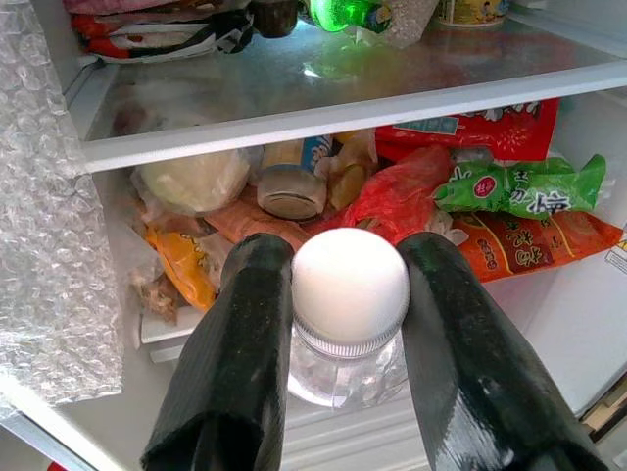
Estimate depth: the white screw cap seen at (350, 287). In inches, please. 3 inches
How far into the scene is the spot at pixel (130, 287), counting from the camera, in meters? 0.40 meters
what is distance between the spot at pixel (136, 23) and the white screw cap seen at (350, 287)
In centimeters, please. 45 centimeters
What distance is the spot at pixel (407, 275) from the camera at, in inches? 4 inches
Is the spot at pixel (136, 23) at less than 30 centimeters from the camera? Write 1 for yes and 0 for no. 0
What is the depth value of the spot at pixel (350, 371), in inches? 4 inches
